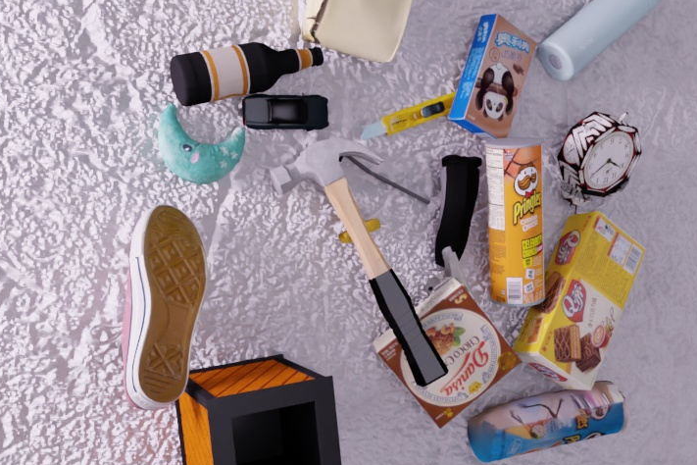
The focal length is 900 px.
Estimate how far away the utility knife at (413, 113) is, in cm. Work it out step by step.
Opposite edges: (361, 134), (452, 102)
Real size across the line of sight ≈ 12.8 cm
Size in pixels = sqrt((452 - 361)^2 + (134 - 102)^2) = 96 px
Depth = focal length * real size / size in pixels = 900 * 12.8 / 96 = 120.0 cm
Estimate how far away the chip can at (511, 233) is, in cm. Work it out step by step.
Opposite edges: (512, 138), (519, 305)
Real size across the line of sight ≈ 22.4 cm
Size in pixels = sqrt((519 - 512)^2 + (305 - 138)^2) = 167 px
Depth = focal length * real size / size in pixels = 900 * 22.4 / 167 = 120.7 cm
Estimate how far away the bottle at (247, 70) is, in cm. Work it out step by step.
Opposite edges: (172, 82), (323, 53)
Real size across the line of sight ≈ 18.2 cm
Size in pixels = sqrt((323 - 172)^2 + (82 - 53)^2) = 154 px
Depth = focal length * real size / size in pixels = 900 * 18.2 / 154 = 106.4 cm
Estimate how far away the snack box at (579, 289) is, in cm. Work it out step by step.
Opposite edges: (613, 224), (547, 377)
Real size across the line of sight ≈ 23.4 cm
Size in pixels = sqrt((613 - 547)^2 + (377 - 224)^2) = 167 px
Depth = focal length * real size / size in pixels = 900 * 23.4 / 167 = 126.1 cm
